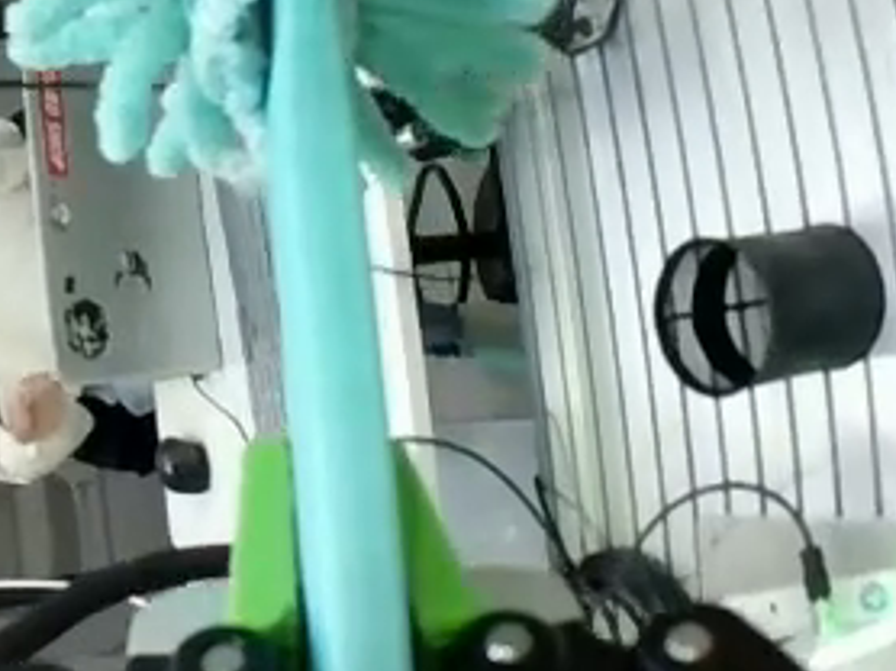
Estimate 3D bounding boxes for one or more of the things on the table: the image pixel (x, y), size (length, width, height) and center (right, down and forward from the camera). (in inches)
- black cylindrical cup: [730, 314]; [3.0, 3.0, 3.8]; [6.9, -0.5, 23.5] in

